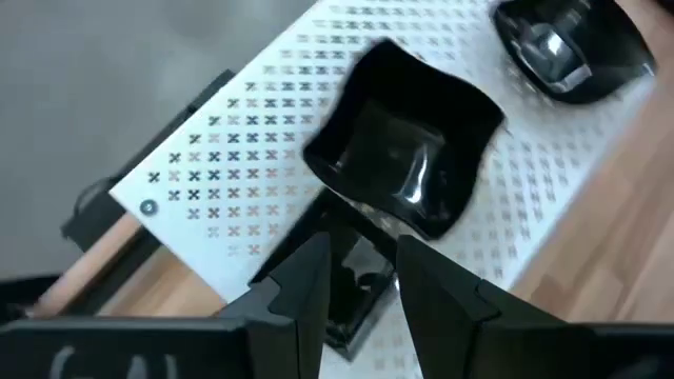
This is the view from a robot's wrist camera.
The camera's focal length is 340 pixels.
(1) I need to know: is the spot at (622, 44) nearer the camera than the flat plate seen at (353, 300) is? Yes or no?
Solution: no
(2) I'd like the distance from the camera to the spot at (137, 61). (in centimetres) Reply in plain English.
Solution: Relative to the camera, the spot at (137, 61) sits at a depth of 120.4 centimetres.
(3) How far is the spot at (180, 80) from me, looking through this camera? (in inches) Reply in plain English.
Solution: Measured from the camera, the spot at (180, 80) is 47.7 inches away.
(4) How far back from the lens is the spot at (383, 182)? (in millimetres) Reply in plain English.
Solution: Measured from the camera, the spot at (383, 182) is 219 millimetres away.
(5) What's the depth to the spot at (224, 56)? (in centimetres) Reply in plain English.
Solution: In camera coordinates, the spot at (224, 56) has a depth of 126.2 centimetres.
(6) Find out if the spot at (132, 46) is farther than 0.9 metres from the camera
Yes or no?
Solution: yes
